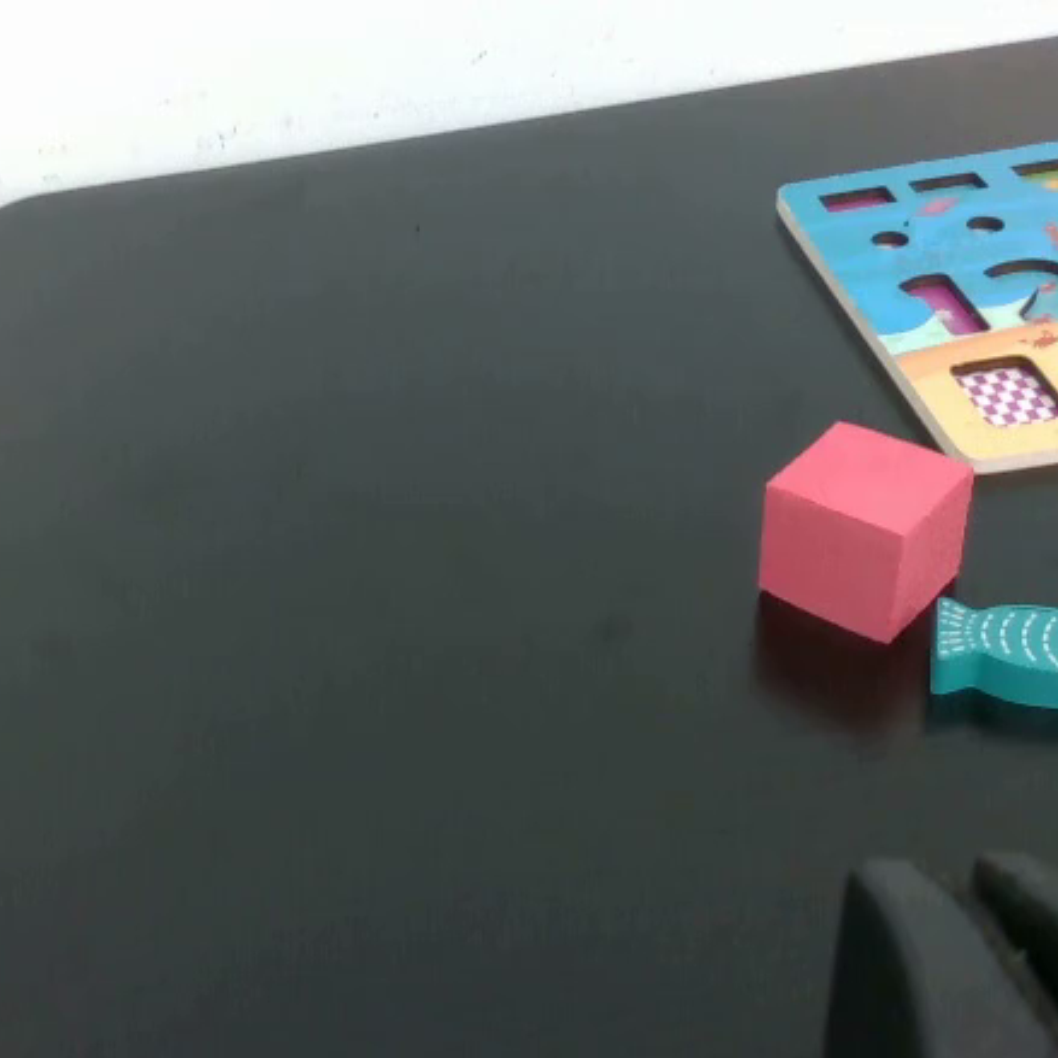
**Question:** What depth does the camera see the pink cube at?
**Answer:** 31.3 cm

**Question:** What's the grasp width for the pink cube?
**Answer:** 4.7 cm

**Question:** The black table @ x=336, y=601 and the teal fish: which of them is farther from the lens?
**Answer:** The black table

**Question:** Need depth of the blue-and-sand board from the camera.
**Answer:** 43.3 cm

